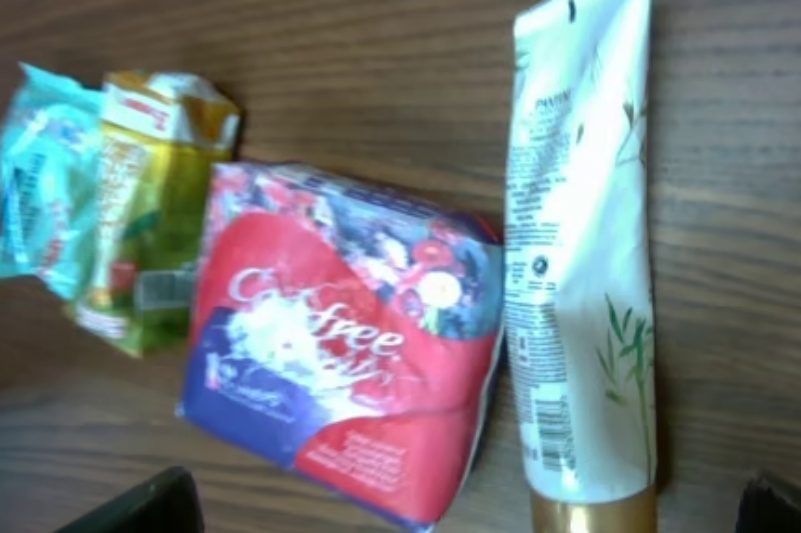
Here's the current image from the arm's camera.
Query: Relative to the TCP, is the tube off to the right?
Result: Yep.
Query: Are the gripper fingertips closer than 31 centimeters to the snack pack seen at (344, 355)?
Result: Yep.
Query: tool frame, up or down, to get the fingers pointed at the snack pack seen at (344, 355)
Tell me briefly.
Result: It's down in the gripper's frame.
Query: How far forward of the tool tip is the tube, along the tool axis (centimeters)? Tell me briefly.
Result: 12.0 centimeters along the approach axis.
